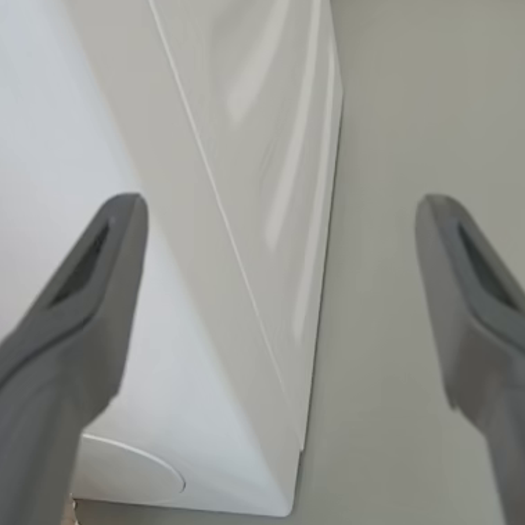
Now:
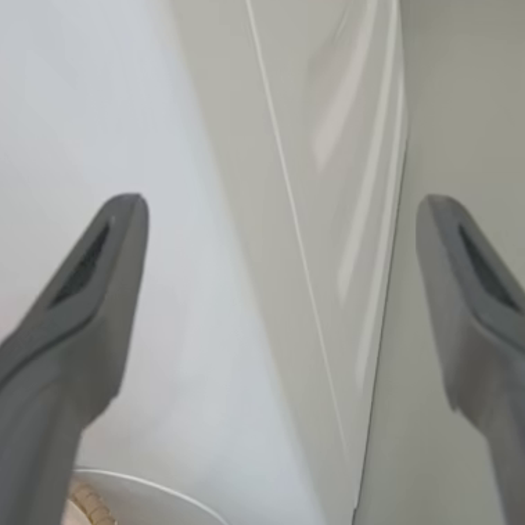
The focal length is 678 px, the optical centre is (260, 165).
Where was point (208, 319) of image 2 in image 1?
hidden
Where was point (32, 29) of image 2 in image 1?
out of view
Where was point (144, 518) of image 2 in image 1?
[99, 476]
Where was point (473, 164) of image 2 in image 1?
[407, 123]
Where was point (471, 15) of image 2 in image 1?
out of view
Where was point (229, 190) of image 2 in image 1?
[131, 140]
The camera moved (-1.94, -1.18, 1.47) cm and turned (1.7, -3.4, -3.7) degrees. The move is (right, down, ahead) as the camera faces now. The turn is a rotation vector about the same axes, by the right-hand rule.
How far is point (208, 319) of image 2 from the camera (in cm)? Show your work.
Match in image 1: hidden, so can't triangulate
Depth ~ 25.1 cm
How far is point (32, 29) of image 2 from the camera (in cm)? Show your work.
Match in image 1: out of view, so can't triangulate
Depth ~ 17.9 cm
